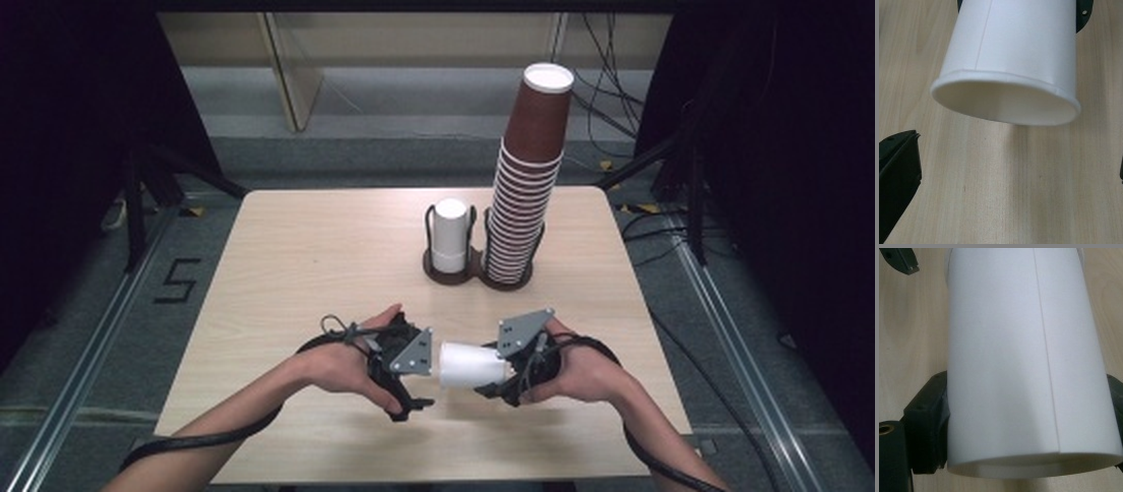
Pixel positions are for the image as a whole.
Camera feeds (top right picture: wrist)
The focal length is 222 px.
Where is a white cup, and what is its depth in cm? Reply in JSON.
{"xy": [1011, 61], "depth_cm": 8.0}
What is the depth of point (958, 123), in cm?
18.8
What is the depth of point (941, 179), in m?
0.176
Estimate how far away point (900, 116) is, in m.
0.207
